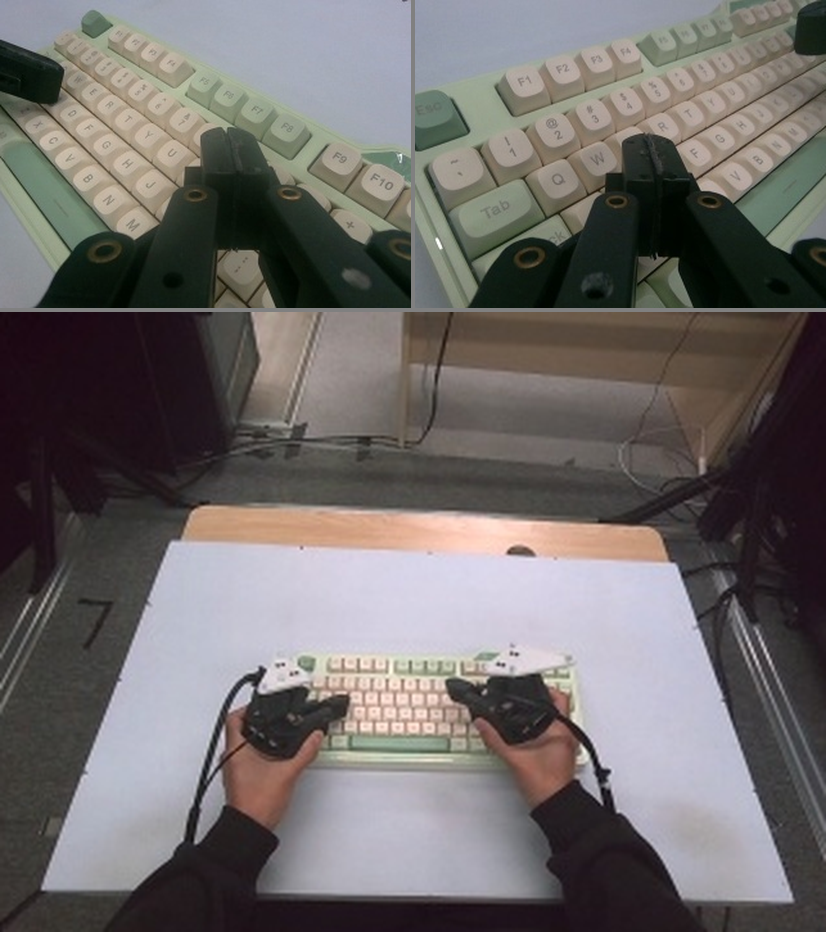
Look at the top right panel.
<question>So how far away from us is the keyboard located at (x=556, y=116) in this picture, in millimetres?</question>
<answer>116 mm</answer>
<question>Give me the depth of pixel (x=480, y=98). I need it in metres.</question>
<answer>0.119 m</answer>
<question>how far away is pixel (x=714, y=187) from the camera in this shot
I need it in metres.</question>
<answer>0.123 m</answer>
